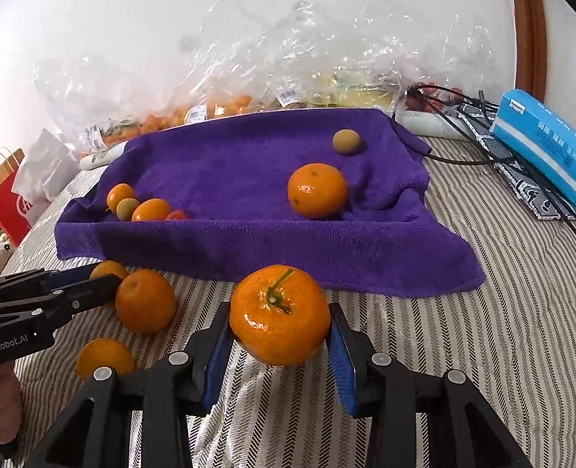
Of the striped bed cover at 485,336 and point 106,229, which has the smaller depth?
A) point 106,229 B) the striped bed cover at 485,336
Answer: B)
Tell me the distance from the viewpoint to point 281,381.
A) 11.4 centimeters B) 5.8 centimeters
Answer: A)
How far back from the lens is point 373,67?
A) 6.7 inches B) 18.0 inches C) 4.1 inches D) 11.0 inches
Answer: D)
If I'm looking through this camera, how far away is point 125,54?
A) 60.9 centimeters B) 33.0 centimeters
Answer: B)
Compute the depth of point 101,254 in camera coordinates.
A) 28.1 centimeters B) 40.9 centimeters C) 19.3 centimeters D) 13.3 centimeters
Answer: C)
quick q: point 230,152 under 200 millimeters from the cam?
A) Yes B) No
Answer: B)
